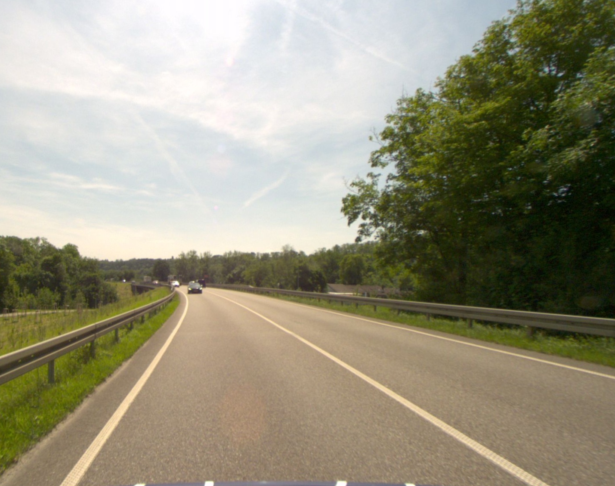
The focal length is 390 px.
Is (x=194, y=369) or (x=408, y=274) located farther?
(x=408, y=274)

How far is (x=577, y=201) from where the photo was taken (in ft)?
43.7

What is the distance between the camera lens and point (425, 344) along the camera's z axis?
34.4ft

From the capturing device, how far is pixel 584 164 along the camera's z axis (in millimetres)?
11511

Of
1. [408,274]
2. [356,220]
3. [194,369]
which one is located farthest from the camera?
[408,274]

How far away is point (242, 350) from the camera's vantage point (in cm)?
894

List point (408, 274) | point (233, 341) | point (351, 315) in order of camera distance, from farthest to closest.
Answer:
point (408, 274)
point (351, 315)
point (233, 341)

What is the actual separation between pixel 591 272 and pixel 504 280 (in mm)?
2982

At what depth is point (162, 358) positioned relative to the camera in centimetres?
786

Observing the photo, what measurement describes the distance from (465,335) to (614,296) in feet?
12.9

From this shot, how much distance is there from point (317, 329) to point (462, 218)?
7799 millimetres

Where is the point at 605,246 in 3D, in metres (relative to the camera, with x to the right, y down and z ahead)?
(7.56, 0.24, 12.85)

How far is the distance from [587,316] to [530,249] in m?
2.99

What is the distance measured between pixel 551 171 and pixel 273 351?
832 centimetres

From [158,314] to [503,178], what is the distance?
14005 mm

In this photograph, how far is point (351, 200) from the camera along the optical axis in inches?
999

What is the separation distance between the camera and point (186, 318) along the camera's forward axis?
16.9 metres

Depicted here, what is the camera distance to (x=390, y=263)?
2569 centimetres

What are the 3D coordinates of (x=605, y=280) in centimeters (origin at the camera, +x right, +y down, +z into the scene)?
(744, 112, 1254)

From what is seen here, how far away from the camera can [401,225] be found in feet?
76.6

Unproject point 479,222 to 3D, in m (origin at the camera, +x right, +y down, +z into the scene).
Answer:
(6.29, -0.67, 17.74)

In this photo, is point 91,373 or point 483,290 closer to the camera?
point 91,373

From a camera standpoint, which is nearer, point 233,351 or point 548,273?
point 233,351
